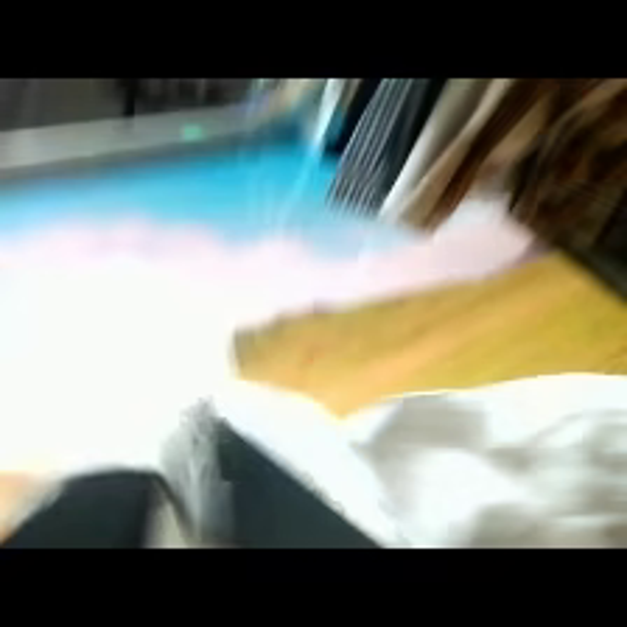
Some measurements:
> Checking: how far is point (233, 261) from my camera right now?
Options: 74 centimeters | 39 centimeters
74 centimeters
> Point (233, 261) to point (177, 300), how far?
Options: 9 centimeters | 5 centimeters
9 centimeters
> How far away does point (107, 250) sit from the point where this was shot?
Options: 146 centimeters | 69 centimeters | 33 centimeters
69 centimeters
